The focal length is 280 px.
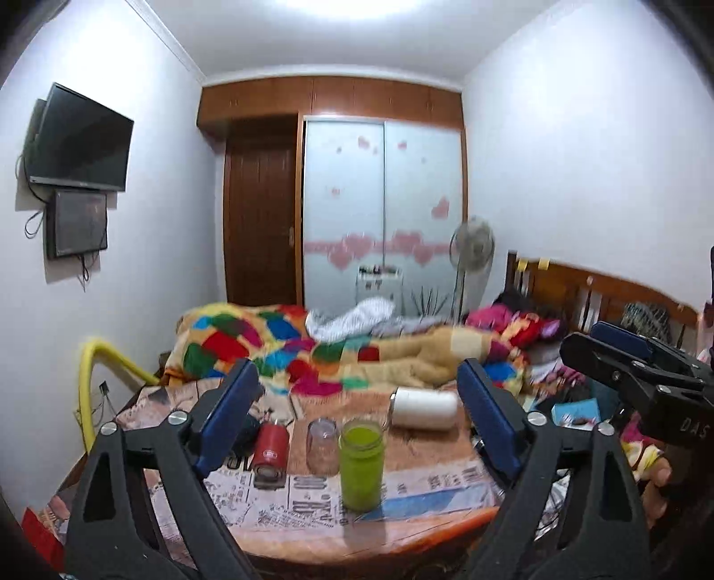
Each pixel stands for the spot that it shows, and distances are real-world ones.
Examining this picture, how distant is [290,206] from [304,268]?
87.0 cm

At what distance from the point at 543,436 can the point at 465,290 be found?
2638 mm

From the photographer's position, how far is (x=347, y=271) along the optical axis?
95.37 inches

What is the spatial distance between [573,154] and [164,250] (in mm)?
2764

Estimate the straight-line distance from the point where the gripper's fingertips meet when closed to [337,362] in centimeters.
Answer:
89.8

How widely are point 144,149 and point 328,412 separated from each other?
1.91 metres

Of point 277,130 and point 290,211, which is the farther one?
point 290,211

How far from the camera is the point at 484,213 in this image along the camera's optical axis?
2098mm

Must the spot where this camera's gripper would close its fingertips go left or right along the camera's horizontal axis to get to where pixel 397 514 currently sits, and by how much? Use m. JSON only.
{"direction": "right", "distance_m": 0.065}

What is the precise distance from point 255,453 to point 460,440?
0.40 m

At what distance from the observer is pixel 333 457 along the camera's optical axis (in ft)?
1.40

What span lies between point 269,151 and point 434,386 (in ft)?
9.39

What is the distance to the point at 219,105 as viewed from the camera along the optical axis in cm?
190.8

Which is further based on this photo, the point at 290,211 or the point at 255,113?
the point at 290,211

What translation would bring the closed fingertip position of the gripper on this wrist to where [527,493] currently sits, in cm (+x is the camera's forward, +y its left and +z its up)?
(-8.4, -4.5, -2.0)

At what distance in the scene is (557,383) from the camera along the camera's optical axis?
884 millimetres

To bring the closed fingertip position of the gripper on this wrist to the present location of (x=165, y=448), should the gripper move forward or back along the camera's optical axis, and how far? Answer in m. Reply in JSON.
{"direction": "back", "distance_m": 0.072}

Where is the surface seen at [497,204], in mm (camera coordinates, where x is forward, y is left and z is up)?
(1900, -1107, 658)

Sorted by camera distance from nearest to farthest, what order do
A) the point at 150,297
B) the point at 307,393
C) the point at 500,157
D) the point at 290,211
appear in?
the point at 307,393
the point at 150,297
the point at 500,157
the point at 290,211

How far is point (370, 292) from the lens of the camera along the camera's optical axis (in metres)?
2.12

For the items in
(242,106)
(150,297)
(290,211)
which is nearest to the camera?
(150,297)

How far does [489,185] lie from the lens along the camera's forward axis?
6.456 ft

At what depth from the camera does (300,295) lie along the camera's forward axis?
94.07 inches

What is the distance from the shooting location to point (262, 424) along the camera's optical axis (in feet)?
1.56

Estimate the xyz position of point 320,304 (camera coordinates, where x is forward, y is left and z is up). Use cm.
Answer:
(245.3, 32.9, -15.4)

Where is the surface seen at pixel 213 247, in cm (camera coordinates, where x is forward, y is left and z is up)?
(272.7, 159.2, 44.7)

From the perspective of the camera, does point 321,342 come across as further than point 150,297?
No
